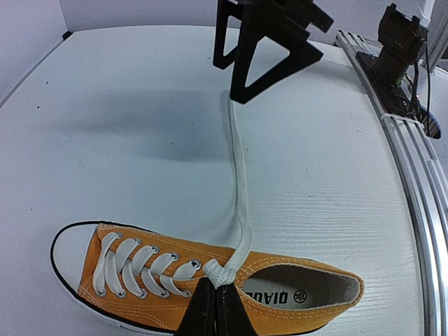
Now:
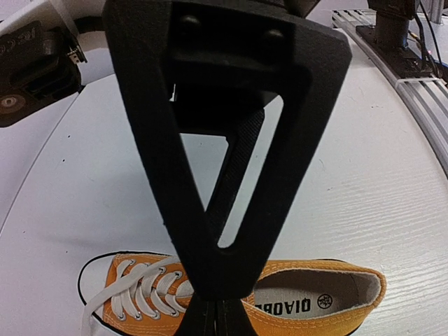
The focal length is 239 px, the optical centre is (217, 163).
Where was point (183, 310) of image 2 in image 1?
[178, 293]
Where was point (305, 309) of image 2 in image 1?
[282, 301]
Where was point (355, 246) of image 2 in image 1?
[326, 251]
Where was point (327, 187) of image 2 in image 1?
[309, 194]
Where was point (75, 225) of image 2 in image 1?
[44, 182]
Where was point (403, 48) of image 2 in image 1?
[396, 86]
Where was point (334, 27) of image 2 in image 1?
[335, 45]
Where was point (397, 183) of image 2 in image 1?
[368, 204]
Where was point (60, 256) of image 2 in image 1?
[23, 213]
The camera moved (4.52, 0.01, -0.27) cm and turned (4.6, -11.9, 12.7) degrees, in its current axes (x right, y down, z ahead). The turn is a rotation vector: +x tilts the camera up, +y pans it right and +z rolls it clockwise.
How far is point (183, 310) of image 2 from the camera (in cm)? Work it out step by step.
In image 1: (178, 293)
Lens distortion: too large to triangulate
Depth by eye ~ 13.5 cm
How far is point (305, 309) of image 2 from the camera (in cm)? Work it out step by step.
In image 1: (282, 301)
Lens distortion: too large to triangulate
Depth by eye ~ 14.4 cm
